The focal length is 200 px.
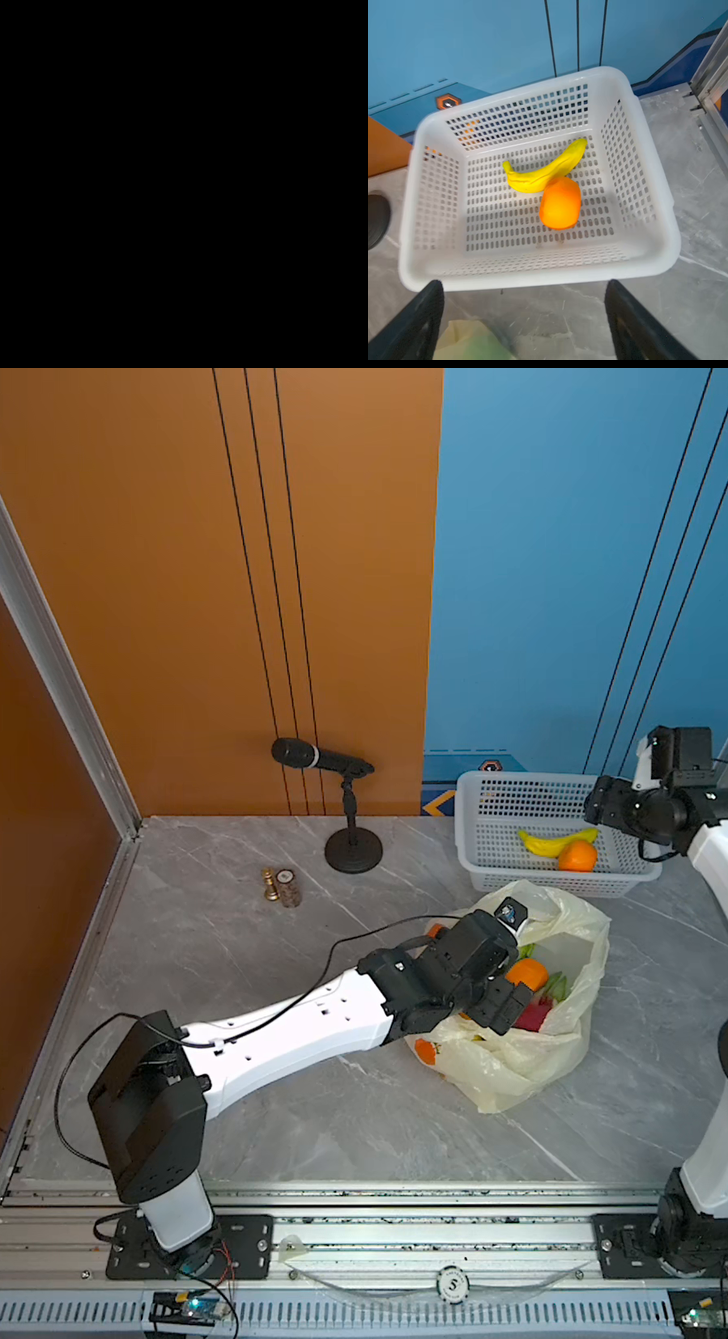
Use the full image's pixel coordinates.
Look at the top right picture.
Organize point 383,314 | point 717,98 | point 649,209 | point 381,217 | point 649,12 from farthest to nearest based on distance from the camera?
point 717,98 > point 381,217 > point 383,314 > point 649,12 > point 649,209

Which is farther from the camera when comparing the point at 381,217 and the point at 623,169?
the point at 381,217

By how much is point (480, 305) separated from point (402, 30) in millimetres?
384

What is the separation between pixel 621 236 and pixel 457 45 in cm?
34.5

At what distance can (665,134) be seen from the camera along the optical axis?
1.224ft

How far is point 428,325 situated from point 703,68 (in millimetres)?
504

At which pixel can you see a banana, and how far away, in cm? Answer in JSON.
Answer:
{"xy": [547, 171], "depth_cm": 33.8}

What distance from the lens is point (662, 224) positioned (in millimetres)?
236

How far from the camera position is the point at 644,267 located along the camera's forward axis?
0.225 meters

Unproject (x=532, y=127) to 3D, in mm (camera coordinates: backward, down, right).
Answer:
(-376, -93, -31)

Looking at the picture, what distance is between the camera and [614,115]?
1.042ft

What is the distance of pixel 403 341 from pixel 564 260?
0.729ft

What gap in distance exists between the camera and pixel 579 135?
0.387 m

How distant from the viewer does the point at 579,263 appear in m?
0.250

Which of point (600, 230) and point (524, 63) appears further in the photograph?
point (600, 230)

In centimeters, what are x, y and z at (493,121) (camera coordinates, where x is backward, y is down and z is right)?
(-35.1, -9.8, -10.0)

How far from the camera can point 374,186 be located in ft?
1.418

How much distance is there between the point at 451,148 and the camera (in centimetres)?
37.4
